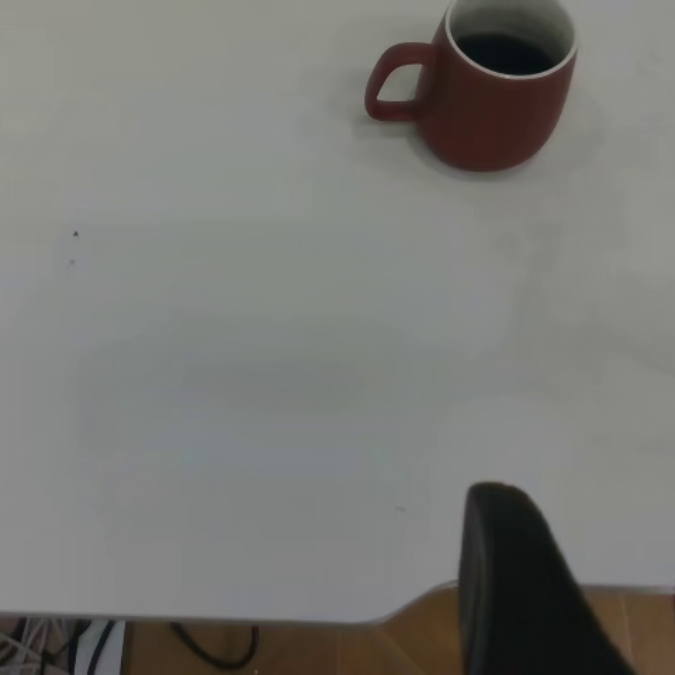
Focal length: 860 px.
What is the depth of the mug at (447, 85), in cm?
52.6
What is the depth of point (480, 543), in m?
0.11
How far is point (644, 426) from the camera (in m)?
0.50
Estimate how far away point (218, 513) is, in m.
0.47
